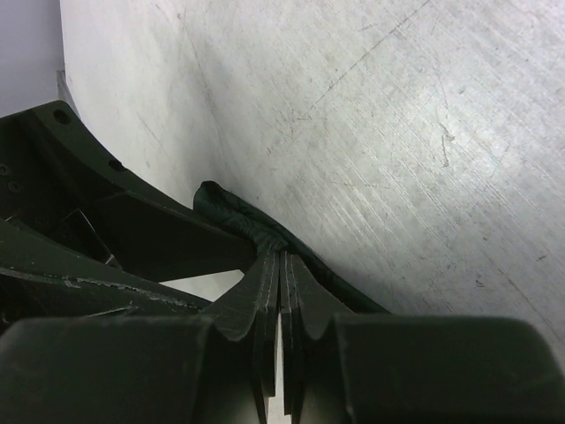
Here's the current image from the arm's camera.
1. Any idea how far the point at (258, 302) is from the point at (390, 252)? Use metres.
That's roughly 0.052 metres.
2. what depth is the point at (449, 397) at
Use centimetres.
It's roughly 2.8 centimetres from the lens.
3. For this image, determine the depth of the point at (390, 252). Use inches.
Approximately 4.6 inches.
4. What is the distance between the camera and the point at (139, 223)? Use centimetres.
Estimated at 16.4 centimetres.
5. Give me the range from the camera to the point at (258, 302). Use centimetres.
Its depth is about 8.8 centimetres.
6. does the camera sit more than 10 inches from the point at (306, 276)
no
